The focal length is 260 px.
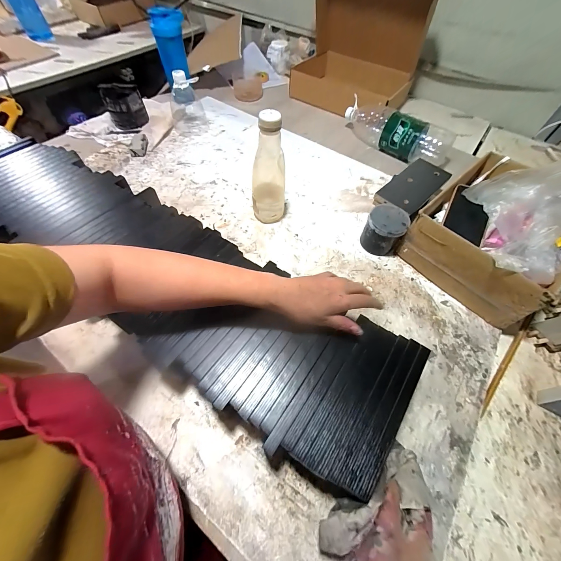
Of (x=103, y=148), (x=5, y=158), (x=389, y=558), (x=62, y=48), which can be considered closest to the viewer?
(x=389, y=558)

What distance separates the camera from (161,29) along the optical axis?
74.4 centimetres

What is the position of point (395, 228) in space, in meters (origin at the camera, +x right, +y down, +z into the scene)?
(0.232, -0.104, 0.515)

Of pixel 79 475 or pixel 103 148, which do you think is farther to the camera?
pixel 103 148

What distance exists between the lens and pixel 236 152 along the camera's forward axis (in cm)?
76.7

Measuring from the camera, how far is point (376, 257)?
0.575m

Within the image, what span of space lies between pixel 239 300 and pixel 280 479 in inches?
10.12

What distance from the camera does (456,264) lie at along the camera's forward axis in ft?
1.572

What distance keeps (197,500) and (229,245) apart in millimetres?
370

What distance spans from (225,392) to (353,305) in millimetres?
202

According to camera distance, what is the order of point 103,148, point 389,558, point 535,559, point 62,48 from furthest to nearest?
point 62,48 > point 103,148 > point 535,559 > point 389,558

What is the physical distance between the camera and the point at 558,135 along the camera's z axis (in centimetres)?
81.4

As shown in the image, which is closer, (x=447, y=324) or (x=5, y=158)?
(x=447, y=324)

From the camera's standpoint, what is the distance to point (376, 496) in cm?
27.4

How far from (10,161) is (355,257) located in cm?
77.9

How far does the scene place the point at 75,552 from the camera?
0.155 metres

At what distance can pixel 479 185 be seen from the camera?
18.33 inches

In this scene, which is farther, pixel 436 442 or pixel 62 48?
pixel 62 48

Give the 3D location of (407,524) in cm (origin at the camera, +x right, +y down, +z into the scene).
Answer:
(12.9, 24.8, 26.0)

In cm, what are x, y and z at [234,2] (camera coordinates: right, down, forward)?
(-22.4, -135.9, 124.8)

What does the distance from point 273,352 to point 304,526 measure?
221 mm

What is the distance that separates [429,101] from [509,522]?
1241 mm

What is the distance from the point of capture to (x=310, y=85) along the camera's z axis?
940mm
